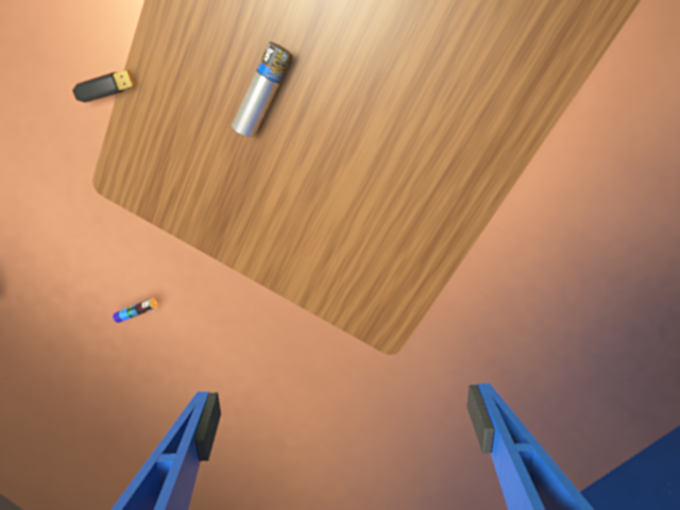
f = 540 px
sensor-to-battery @ column 261, row 89 distance: 37.1 cm
the USB stick @ column 103, row 86 distance from viewpoint: 40.2 cm
camera range to point column 417, row 191: 39.3 cm
camera-nearest of point column 60, row 406 and point column 542, row 237: point column 542, row 237
point column 322, row 451 distance from lens: 50.6 cm
the battery @ column 261, row 89 → the USB stick @ column 103, row 86 length: 12.8 cm
point column 183, row 353 depth value: 49.7 cm
lens-to-point column 640, row 253 distance: 37.8 cm
